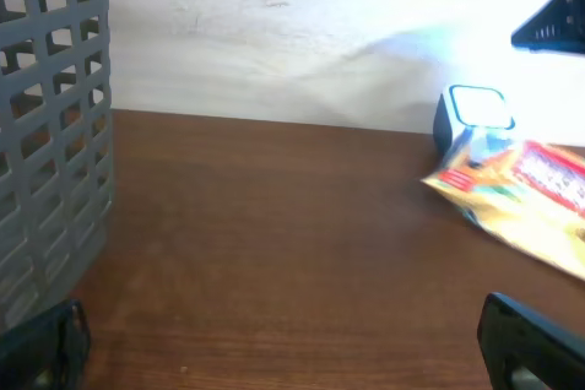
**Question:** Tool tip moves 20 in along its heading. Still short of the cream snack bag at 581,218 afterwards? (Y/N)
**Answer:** N.

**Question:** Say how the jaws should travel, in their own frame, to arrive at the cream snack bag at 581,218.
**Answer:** Shift 292 mm to the right, 137 mm down and 263 mm forward.

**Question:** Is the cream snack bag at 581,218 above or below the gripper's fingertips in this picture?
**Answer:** The cream snack bag at 581,218 appears above the gripper's fingertips in the picture.

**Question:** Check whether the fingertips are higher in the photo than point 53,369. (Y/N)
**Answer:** Y.

